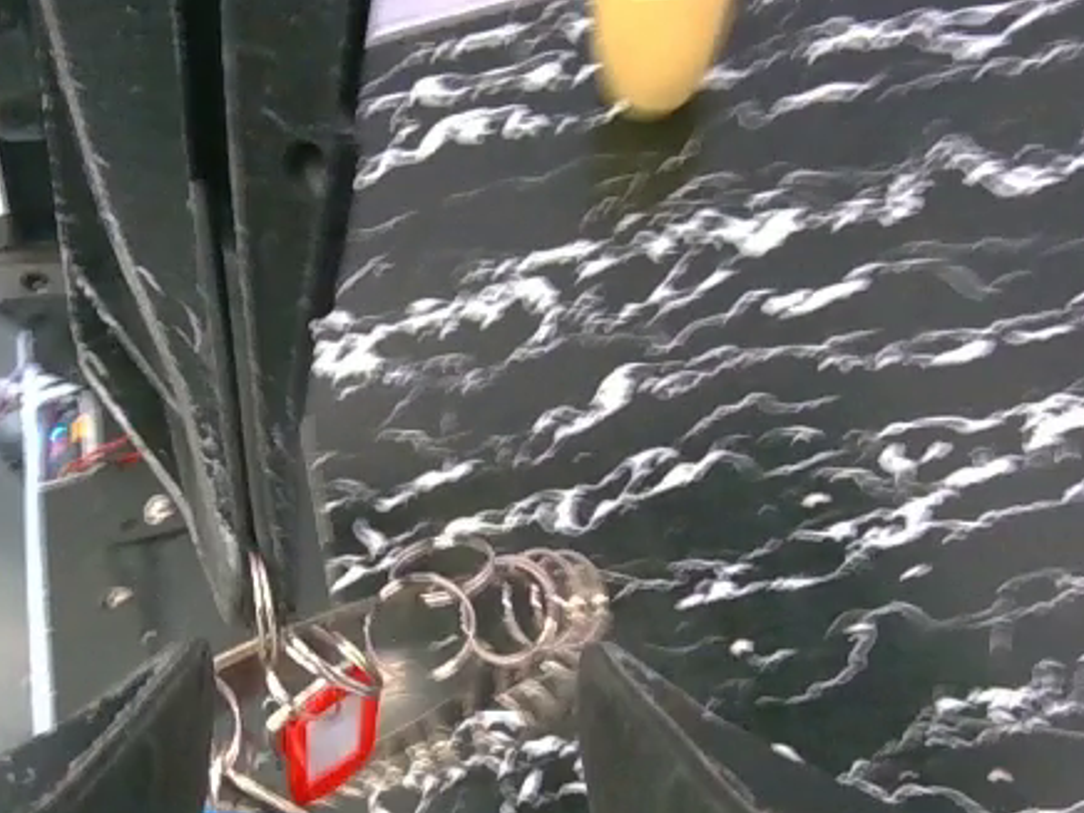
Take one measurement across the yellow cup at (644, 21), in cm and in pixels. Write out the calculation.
Real span ≈ 7.8 cm
Edges: (592, 21), (729, 21)
Span in pixels = 729 - 592 = 137 px
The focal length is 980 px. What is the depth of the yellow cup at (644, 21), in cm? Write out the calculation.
Distance = focal length * real span / span in pixels = 980 * 7.8 / 137 = 55.8 cm
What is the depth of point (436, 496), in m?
0.541
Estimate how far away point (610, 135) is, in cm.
61.6
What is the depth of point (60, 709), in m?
0.522
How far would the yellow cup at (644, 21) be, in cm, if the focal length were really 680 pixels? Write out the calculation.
Distance = focal length * real span / span in pixels = 680 * 7.8 / 137 = 38.7 cm
